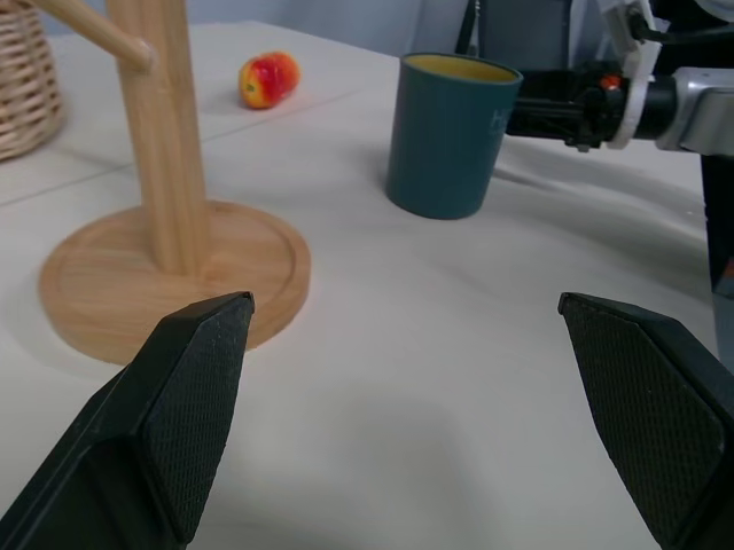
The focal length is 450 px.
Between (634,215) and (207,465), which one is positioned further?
(634,215)

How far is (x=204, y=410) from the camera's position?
7.5cm

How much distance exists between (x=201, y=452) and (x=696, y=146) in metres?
0.392

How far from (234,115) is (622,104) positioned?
0.347 m

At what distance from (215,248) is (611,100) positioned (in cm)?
29.9

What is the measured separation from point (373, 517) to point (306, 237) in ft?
0.598

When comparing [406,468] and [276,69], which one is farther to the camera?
[276,69]

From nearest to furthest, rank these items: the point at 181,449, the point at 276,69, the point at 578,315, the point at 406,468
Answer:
the point at 181,449, the point at 578,315, the point at 406,468, the point at 276,69

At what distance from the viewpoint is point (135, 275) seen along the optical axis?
23.0cm

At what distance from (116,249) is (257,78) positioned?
0.896 feet

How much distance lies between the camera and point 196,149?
217mm

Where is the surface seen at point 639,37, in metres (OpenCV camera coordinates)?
(0.188, -0.166, 0.310)

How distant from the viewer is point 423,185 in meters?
0.318

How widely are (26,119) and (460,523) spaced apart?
0.371m

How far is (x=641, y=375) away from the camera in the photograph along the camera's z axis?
74 mm

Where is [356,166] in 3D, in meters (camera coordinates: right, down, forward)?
(-0.010, -0.094, 0.389)

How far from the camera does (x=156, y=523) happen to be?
64mm

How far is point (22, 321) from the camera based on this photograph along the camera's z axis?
0.684 ft

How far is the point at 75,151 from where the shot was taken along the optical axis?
350 millimetres

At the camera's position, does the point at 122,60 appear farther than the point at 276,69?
No

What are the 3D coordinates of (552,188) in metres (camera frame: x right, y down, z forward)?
(0.162, -0.077, 0.396)

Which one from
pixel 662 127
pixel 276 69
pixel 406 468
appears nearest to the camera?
pixel 406 468

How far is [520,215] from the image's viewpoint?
0.349 m
